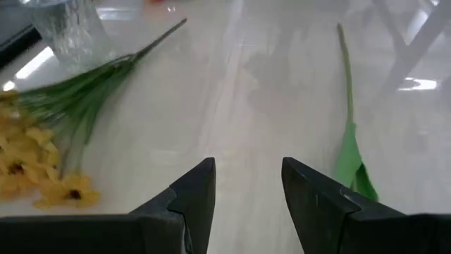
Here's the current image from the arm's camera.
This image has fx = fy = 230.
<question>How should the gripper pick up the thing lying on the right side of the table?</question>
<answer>Close the jaws gently around its thin green stem so it isn't crushed or bent.</answer>
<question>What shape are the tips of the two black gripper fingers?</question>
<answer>Tapered and pointed</answer>
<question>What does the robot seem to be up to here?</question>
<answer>Possibly arranging flowers</answer>
<question>How far off is the yellow spray seen at column 42, row 162 from the hand's fingertips? No need to be exact.</question>
<answer>6 in.</answer>
